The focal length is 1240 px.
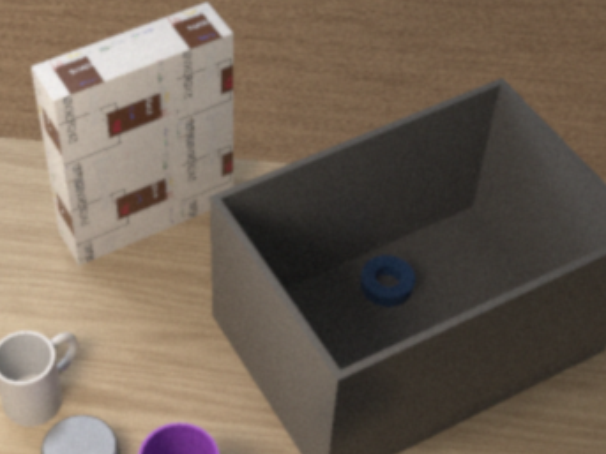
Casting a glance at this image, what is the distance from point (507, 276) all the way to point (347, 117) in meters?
1.361

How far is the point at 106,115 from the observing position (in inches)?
53.77

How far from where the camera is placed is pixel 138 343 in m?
1.460

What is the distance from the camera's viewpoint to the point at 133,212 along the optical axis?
1.512m

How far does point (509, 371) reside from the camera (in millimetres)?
1382

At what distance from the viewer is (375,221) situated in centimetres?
151.5

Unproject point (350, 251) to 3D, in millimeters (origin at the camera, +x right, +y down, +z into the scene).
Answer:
(58, 30, 1535)

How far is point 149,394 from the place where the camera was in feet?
4.647

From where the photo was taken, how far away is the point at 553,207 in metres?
1.447

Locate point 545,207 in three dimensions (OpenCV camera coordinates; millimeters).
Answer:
(278, -23, 1463)

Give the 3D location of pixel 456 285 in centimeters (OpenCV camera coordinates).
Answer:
(18.6, 7.1, 153.2)

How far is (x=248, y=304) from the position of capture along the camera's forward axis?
4.408 ft

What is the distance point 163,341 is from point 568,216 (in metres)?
0.486

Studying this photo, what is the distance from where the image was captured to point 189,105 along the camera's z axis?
142.9 cm
